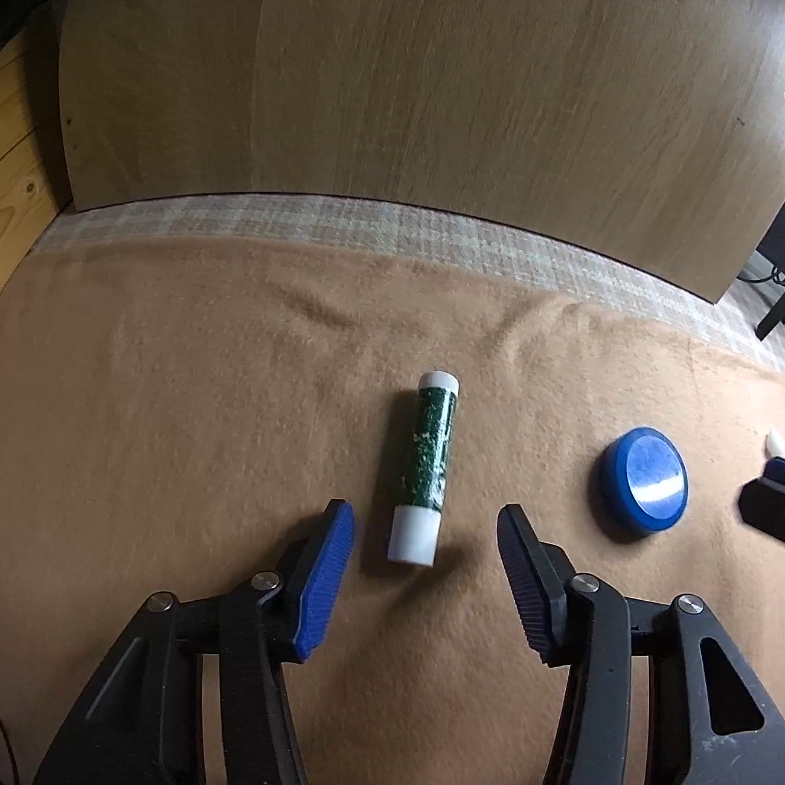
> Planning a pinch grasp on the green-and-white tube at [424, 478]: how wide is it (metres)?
0.013 m
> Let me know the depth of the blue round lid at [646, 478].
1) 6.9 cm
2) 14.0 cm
2)
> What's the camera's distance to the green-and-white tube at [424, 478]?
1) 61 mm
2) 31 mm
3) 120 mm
3)
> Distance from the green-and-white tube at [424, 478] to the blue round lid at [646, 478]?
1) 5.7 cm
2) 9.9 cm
2)
